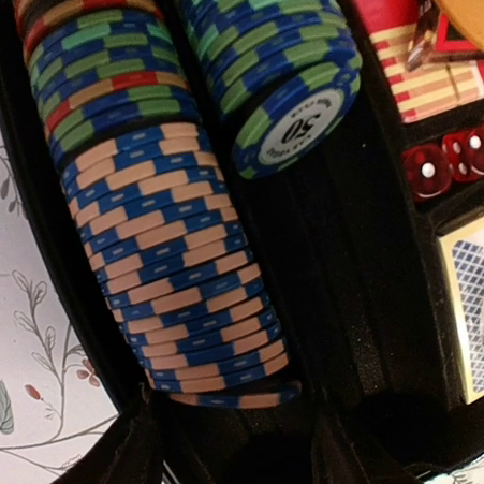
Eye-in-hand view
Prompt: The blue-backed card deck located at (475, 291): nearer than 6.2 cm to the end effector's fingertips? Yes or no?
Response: no

